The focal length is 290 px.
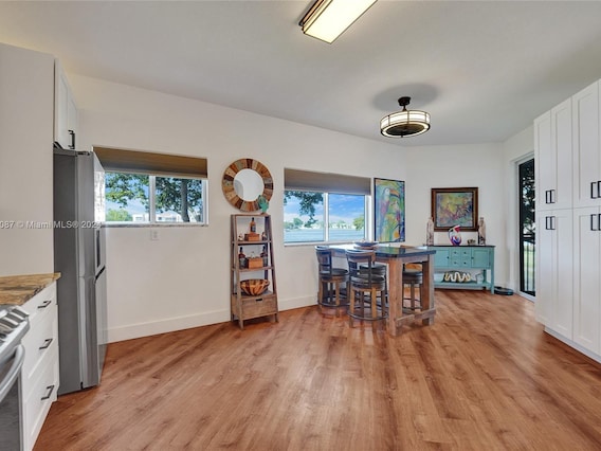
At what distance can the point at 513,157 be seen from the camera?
4768 mm

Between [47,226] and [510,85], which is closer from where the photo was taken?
[47,226]

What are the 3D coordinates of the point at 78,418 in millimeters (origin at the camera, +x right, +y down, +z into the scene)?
(-1378, 1202, 1798)

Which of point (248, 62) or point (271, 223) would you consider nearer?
point (248, 62)

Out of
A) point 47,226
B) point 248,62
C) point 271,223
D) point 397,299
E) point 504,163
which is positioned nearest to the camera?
point 47,226

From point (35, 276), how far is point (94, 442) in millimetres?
1051

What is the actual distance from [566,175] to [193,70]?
371 cm

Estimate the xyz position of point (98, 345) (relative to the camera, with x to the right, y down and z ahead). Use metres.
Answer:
(-1.52, 0.91, 2.18)

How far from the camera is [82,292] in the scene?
6.68 ft

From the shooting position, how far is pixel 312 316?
12.5ft

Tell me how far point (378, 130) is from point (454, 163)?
1915 millimetres

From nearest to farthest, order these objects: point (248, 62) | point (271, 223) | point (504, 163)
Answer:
point (248, 62) < point (271, 223) < point (504, 163)

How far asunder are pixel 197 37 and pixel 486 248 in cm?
514

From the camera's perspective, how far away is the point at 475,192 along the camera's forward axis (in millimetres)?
5262

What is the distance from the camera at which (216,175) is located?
11.5 feet

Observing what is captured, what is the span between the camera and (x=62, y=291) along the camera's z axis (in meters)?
1.99

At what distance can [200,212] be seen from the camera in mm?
3543

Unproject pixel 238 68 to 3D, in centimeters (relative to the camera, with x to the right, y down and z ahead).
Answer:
(-58, -148, 270)

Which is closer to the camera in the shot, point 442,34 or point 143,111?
point 442,34

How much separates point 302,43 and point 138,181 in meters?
2.25

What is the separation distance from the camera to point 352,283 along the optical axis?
346 centimetres

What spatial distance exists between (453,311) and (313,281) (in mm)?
1974

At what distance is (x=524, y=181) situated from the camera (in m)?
4.80
